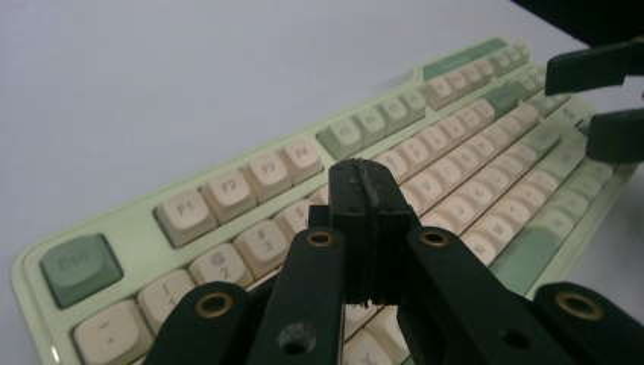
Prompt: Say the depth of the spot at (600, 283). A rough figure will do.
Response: Depth: 19cm.

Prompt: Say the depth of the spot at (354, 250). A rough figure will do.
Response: Depth: 8cm.

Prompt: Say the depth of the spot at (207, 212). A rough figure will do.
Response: Depth: 13cm.

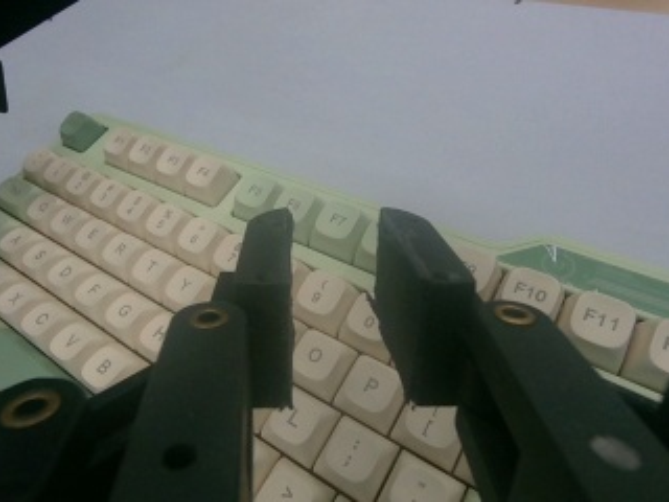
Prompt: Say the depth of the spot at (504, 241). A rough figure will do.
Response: Depth: 20cm.

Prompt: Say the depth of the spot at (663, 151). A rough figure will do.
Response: Depth: 22cm.

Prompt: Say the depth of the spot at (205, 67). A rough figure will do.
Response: Depth: 32cm.

